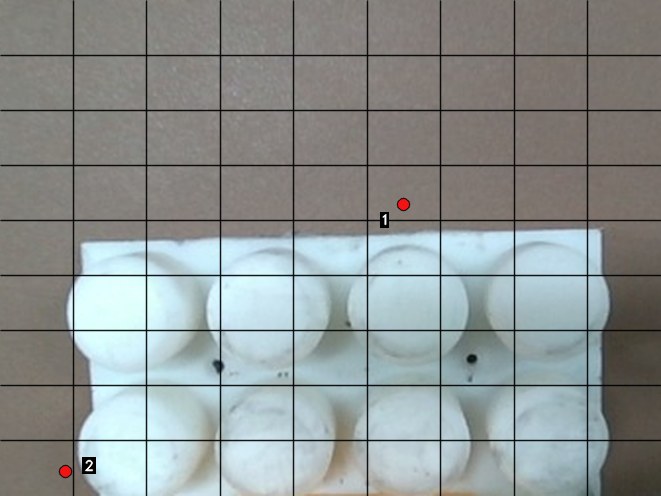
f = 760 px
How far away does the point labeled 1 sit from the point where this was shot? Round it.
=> 19cm
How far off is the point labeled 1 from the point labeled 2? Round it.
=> 11cm
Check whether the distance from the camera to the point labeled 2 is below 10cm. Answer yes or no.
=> no
